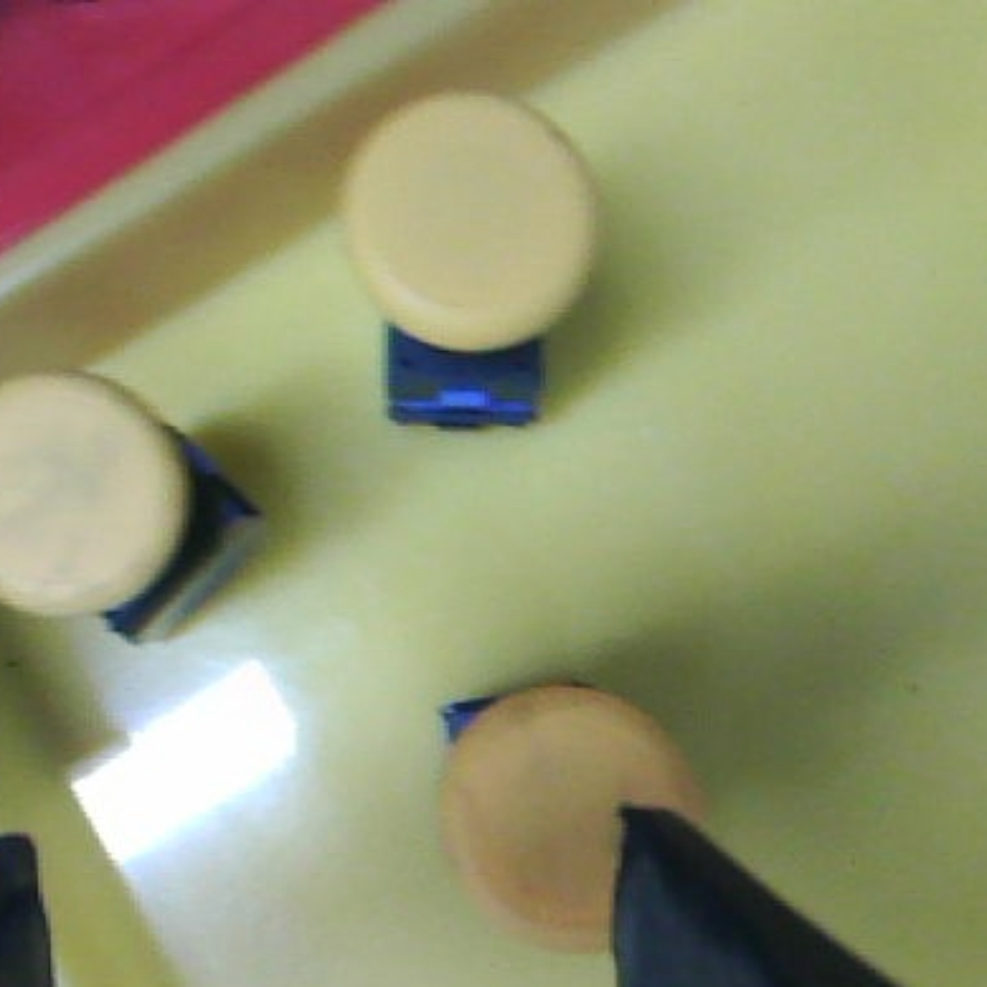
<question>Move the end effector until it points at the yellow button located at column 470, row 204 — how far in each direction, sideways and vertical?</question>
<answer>Right 1.9 centimeters, up 5.8 centimeters</answer>
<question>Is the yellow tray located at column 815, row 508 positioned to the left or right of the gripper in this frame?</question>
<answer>Right</answer>
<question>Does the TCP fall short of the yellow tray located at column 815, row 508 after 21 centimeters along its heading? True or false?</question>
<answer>False</answer>
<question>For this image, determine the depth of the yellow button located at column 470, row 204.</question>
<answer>Approx. 18.6 centimeters</answer>
